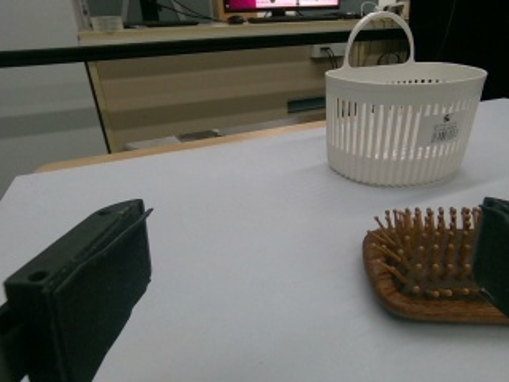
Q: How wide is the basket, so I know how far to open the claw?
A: Best guess: 0.143 m.
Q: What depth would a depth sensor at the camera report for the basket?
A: Somewhere near 0.302 m.
